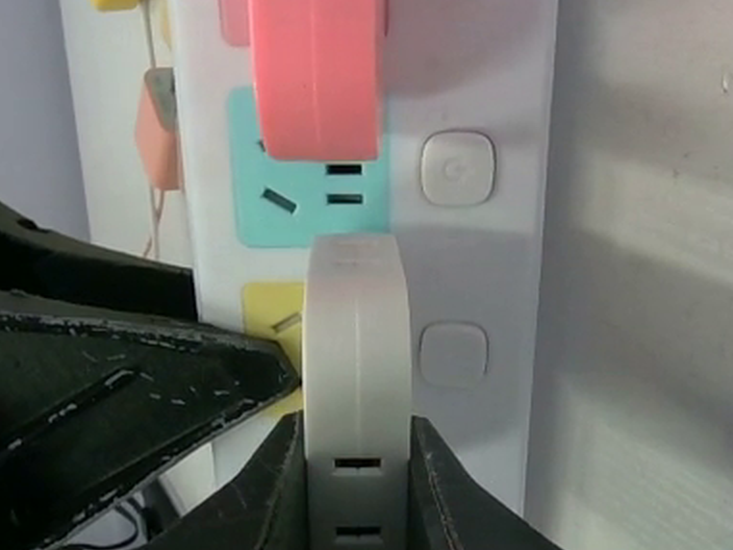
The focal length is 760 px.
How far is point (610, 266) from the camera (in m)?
0.165
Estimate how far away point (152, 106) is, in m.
0.355
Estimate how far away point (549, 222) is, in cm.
17.9
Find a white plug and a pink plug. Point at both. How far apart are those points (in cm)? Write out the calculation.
White plug: at (356, 368), depth: about 11.9 cm
Pink plug: at (308, 2), depth: about 10.2 cm
Offset in the image plane: about 5.0 cm
Depth offset = 11.9 - 10.2 = 1.7 cm
Straight-line distance = sqrt(offset in the image plane^2 + depth offset^2) = sqrt(5.0^2 + 1.7^2) = 5.3 cm
